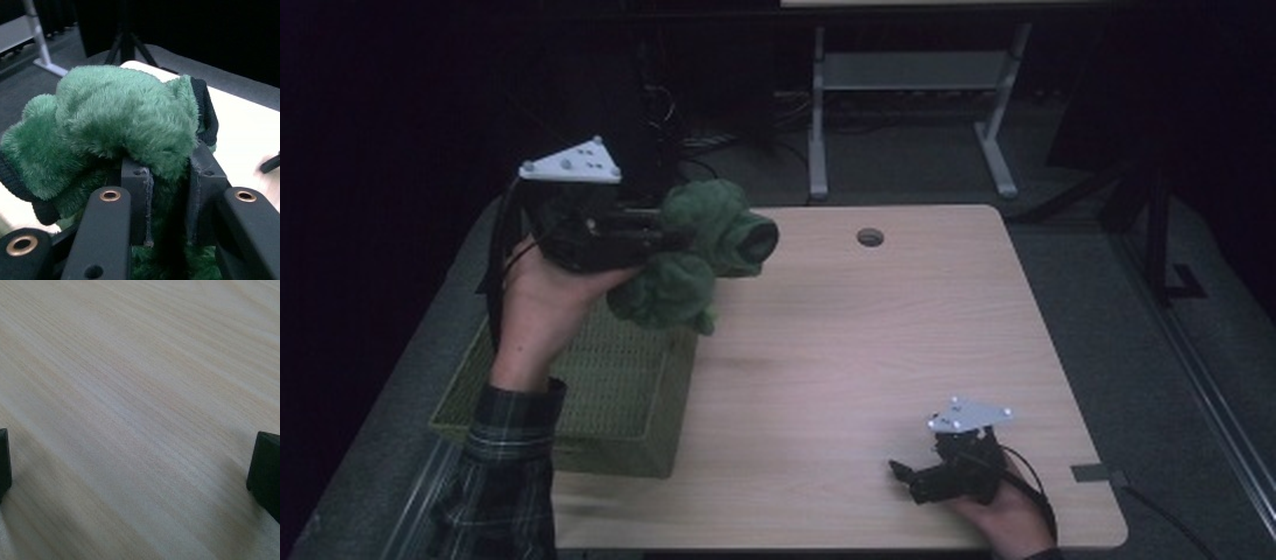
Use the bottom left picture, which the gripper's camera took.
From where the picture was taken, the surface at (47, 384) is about 114 millimetres away.
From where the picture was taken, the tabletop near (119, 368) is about 124 millimetres away.
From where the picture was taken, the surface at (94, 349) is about 127 millimetres away.
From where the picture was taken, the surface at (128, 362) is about 126 millimetres away.
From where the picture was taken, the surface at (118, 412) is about 112 millimetres away.
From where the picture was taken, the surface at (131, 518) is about 93 millimetres away.
